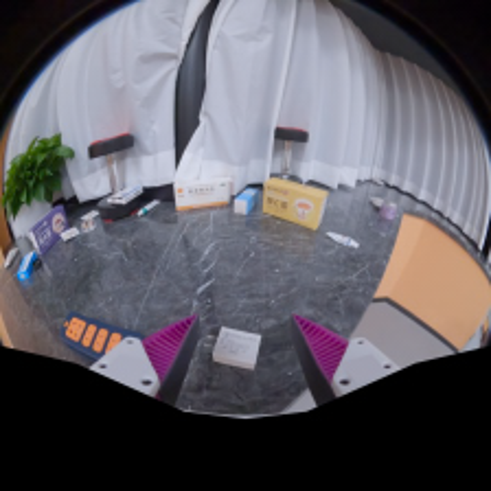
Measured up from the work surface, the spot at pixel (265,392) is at 0.0 in.
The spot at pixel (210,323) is 0.0 in above the work surface.
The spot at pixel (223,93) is 14.6 in above the work surface.
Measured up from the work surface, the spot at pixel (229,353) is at 1.1 in.
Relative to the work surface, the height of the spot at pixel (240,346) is 1.1 in.
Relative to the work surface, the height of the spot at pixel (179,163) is 5.3 in.
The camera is 9.6 in above the work surface.
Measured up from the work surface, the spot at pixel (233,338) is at 1.1 in.
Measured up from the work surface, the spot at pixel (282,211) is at 1.0 in.
